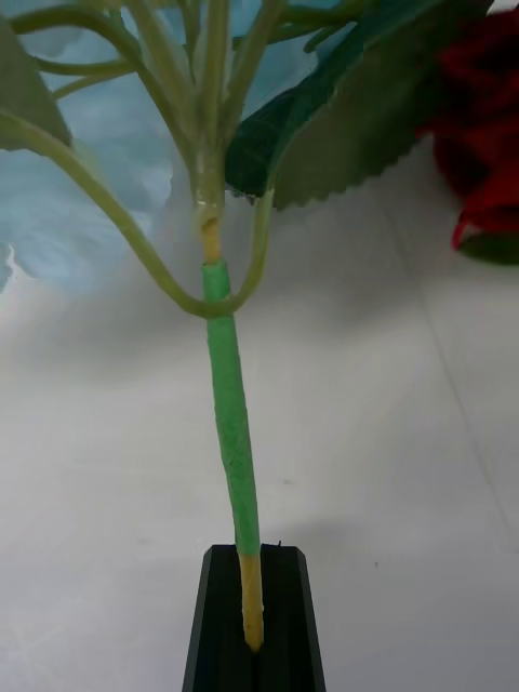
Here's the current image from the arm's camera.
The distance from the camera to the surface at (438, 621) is 13.3 cm.
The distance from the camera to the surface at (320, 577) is 13.3 cm.
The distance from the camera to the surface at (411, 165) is 13.1 cm.
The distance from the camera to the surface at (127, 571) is 13.3 cm.
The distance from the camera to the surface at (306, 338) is 13.2 cm.
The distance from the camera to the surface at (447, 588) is 13.3 cm.
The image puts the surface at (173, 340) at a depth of 13.2 cm.
